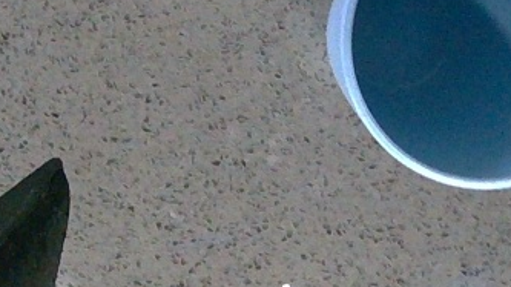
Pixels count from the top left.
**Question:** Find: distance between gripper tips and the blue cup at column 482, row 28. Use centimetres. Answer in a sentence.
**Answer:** The blue cup at column 482, row 28 is located 16.4 cm from the end effector's fingertips.

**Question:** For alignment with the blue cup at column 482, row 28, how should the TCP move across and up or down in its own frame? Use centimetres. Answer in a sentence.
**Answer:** To line the gripper up with the blue cup at column 482, row 28 in its own frame, it should move 7.9 cm to the right and 4.3 cm down.

